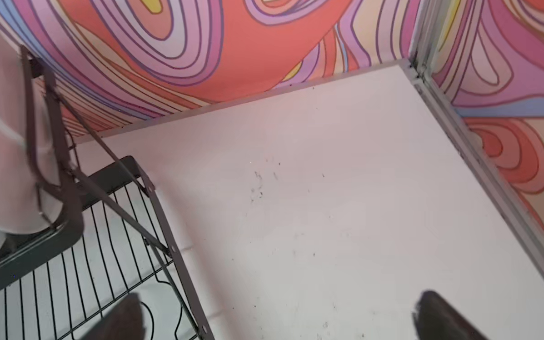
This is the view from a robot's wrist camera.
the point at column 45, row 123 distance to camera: 23.2 centimeters.
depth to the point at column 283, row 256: 41.3 centimeters.
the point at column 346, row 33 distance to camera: 53.1 centimeters.
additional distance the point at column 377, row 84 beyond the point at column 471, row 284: 17.6 centimeters.
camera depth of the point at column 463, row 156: 46.1 centimeters.
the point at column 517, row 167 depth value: 43.6 centimeters.
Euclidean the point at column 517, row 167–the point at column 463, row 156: 6.8 centimeters.
